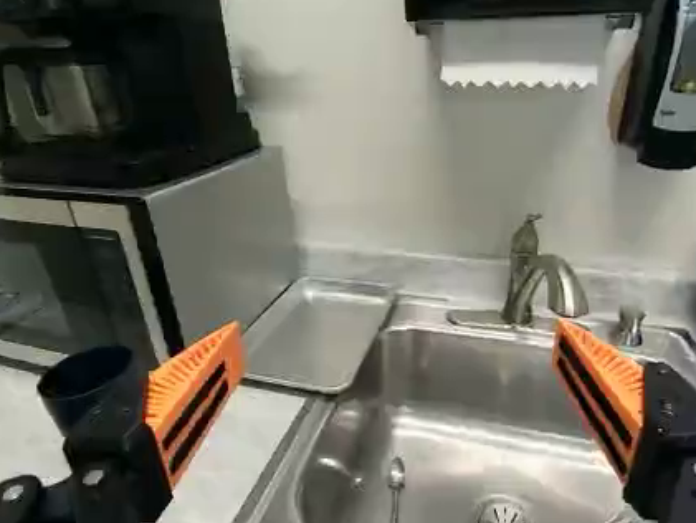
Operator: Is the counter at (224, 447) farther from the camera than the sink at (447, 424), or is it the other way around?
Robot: the sink
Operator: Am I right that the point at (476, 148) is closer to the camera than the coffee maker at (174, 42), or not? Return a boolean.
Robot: false
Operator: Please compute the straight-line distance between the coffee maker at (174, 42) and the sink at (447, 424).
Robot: approx. 79.5 cm
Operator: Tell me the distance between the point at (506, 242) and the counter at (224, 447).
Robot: approx. 61.2 cm
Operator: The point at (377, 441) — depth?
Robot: approx. 76.0 cm
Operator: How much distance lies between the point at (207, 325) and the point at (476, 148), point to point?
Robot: approx. 56.5 cm
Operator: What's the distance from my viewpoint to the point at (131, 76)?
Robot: approx. 59.2 cm
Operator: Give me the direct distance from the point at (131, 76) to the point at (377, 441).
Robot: approx. 72.6 cm
